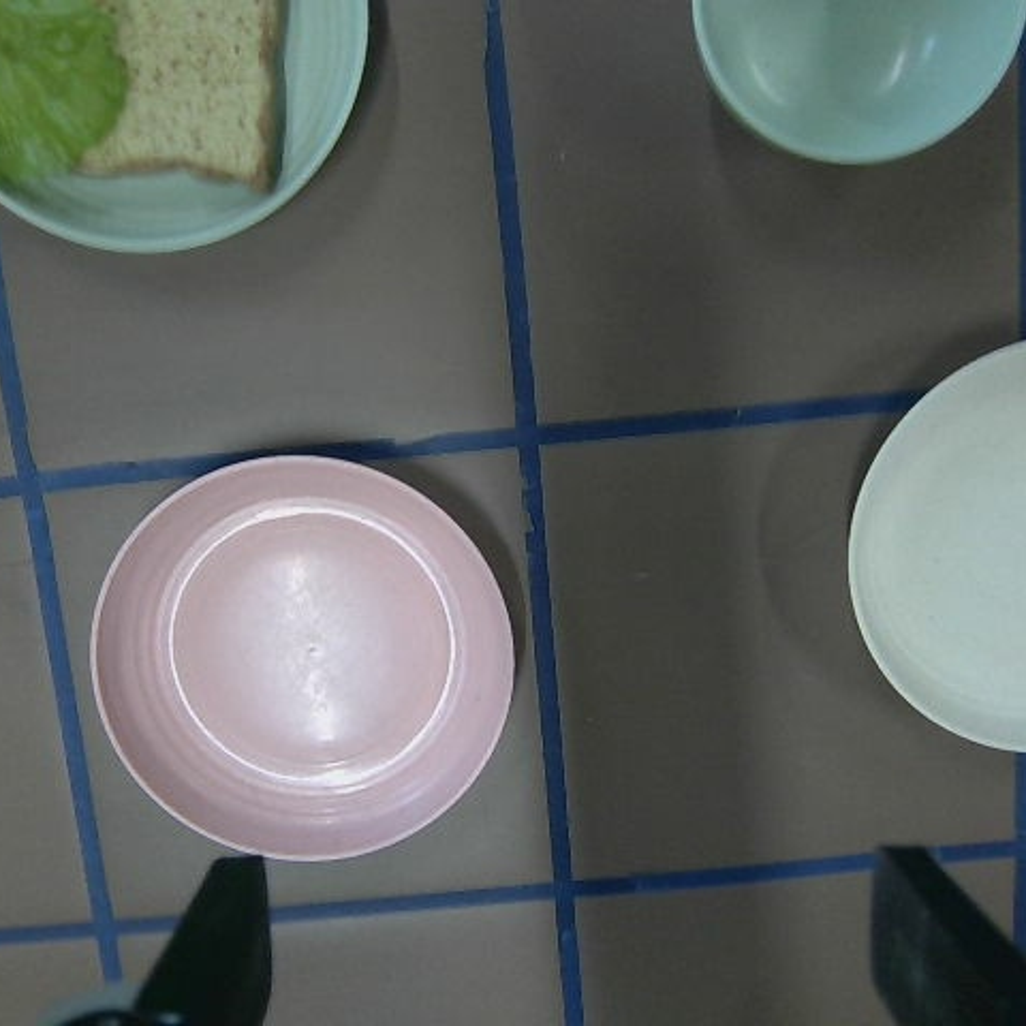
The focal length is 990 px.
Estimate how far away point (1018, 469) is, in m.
0.480
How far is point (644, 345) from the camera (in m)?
0.475
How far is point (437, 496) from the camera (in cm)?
48.8
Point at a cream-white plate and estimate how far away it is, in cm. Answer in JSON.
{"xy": [1009, 507], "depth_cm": 48.4}
